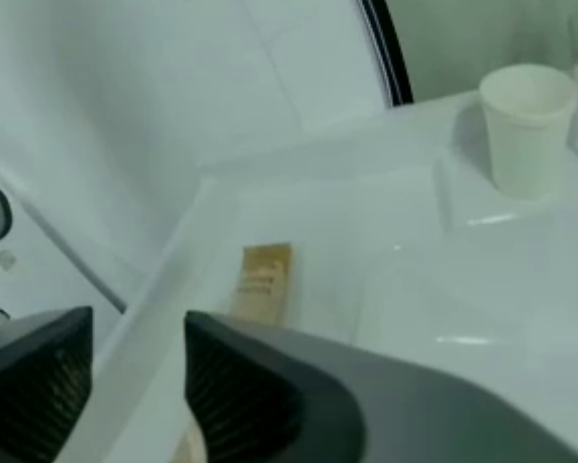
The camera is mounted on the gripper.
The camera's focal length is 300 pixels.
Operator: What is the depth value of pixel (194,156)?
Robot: Around 422 mm.
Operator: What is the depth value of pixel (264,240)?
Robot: Around 328 mm.
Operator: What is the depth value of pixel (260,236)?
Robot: Around 333 mm.
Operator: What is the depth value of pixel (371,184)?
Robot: Around 325 mm.
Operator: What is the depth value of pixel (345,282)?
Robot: Around 265 mm.
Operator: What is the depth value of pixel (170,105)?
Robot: Around 359 mm.
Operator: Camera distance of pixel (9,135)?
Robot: Around 480 mm.
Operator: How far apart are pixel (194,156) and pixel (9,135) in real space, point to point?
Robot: Around 519 mm.
